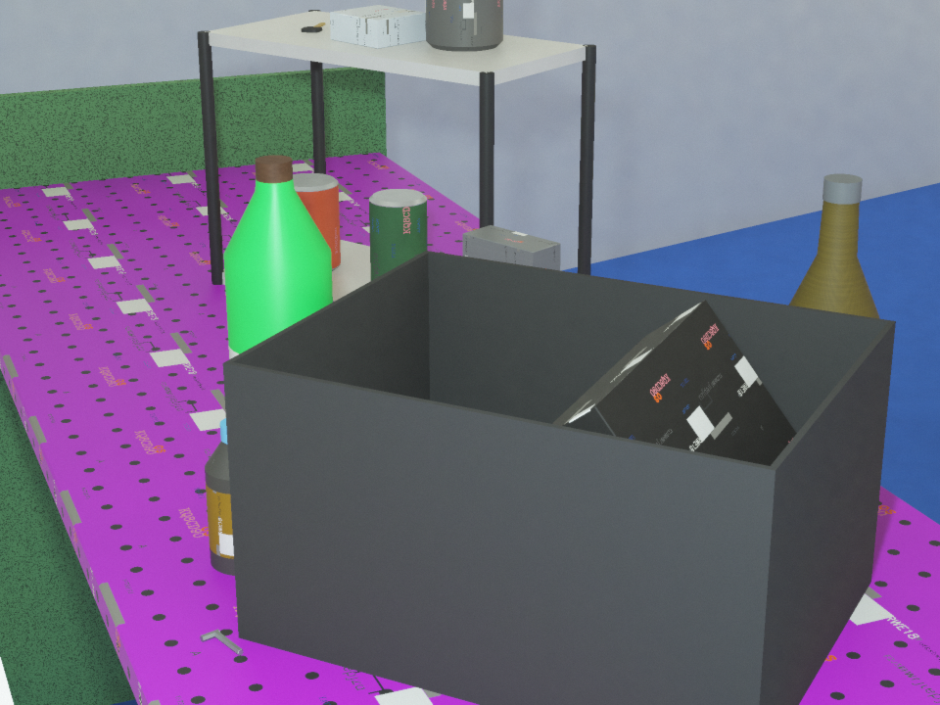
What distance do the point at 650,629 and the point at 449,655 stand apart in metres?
0.158

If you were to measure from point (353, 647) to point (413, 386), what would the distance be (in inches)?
11.69

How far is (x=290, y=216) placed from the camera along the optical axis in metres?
1.343

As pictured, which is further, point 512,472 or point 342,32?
point 342,32

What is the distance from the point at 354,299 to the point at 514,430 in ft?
0.923

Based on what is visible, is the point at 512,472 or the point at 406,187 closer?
the point at 512,472

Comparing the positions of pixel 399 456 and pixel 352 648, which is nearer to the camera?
pixel 399 456

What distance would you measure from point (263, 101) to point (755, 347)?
55.99 inches

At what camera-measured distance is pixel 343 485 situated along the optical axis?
1.157 metres

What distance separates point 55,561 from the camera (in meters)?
2.683

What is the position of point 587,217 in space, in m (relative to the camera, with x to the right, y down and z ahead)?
(0.135, -0.154, 1.912)

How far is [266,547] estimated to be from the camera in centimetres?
120.8

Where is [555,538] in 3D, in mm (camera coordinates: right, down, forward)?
(56, 121, 1090)

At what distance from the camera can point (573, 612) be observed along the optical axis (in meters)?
1.103

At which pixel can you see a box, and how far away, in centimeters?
(378,26), 182.4 centimeters

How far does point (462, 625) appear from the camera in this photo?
114.8cm

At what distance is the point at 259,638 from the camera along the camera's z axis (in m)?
1.240

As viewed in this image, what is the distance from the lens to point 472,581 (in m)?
1.133
